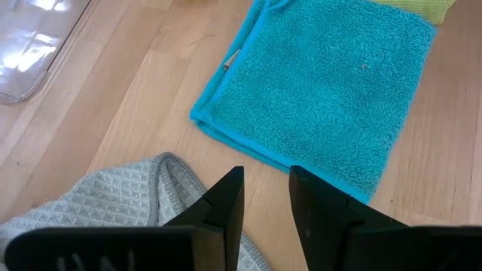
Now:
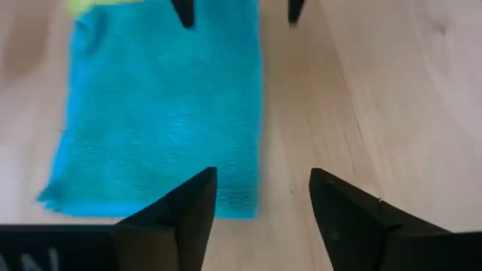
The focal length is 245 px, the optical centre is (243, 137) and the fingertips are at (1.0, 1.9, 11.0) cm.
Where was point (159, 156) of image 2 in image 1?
[302, 123]
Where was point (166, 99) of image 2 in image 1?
[322, 82]
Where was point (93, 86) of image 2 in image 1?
[263, 43]
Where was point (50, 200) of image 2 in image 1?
[206, 114]
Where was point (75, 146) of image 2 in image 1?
[235, 83]
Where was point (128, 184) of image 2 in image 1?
[270, 133]
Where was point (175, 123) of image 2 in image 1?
[324, 104]
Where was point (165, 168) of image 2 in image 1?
[304, 135]
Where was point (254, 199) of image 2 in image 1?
[373, 193]
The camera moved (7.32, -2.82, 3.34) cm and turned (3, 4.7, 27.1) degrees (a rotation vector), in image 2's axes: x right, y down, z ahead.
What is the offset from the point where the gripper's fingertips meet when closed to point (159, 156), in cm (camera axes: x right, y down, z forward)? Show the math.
Match in image 1: (302, 123)
Lens distortion: small
Corrected for the turn = (302, 123) rotated by (-3, -4.7, -27.1) degrees = (272, 115)
Disparity in x = 272 − 159 = 113 px
Pixels from centre = 272 − 243 = 29 px
Depth = (focal length × move right − pixels from centre × move ahead) / disparity = (245 × 7.32 − 29 × 3.34) / 113 = (1793.4 − 96.86) / 113 = 1696.54 / 113 = 15.0 cm
Right of the camera = (x − centre x) × depth / focal length = (159 − 243) × 15.0 / 245 = -5.1 cm
Down from the camera = (y − centre y) × depth / focal length = (156 − 137) × 15.0 / 245 = 1.2 cm
Offset = (right, down, depth) − fingertips = (-5.1, 1.2, 15.0) − (1.0, 1.9, 11.0) = (-6.1, -0.7, 4.0) cm
Between the fingers? no
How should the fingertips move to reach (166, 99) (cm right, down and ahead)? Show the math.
Match in image 1: (322, 82)
Lens distortion: small
Corrected for the turn = (322, 82) rotated by (-3, -4.7, -27.1) degrees = (271, 71)
Disparity in x = 271 − 166 = 105 px
Pixels from centre = 271 − 243 = 28 px
Depth = (focal length × move right − pixels from centre × move ahead) / disparity = (245 × 7.32 − 28 × 3.34) / 105 = (1793.4 − 93.52) / 105 = 1699.88 / 105 = 16.2 cm
Right of the camera = (x − centre x) × depth / focal length = (166 − 243) × 16.2 / 245 = -5.1 cm
Down from the camera = (y − centre y) × depth / focal length = (99 − 137) × 16.2 / 245 = -2.5 cm
Offset = (right, down, depth) − fingertips = (-5.1, -2.5, 16.2) − (1.0, 1.9, 11.0) = (-6.1, -4.4, 5.2) cm
Between the fingers? no
